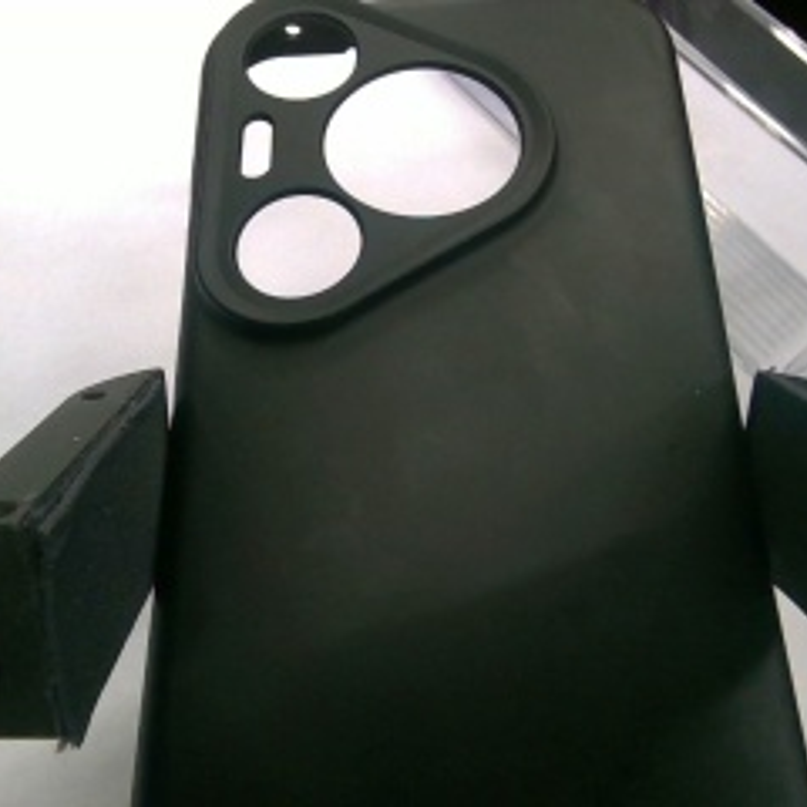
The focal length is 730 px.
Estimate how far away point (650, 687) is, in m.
0.081
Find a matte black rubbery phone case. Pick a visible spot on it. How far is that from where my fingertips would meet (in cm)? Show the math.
Where the fingertips would meet: pixel (445, 416), depth ≈ 11.2 cm
Matte black rubbery phone case: pixel (465, 613), depth ≈ 8.6 cm
Forward = object depth - fingertip depth = 8.6 - 11.2 = -2.6 cm
Right of the fingertips ≈ 0.0 cm
Down from the fingertips ≈ 2.3 cm
Total distance = √(forward² + right² + down²) = √((-2.6)² + 0.0² + 2.3²) = 3.5 cm
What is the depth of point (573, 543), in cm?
8.7
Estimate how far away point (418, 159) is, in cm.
29.1
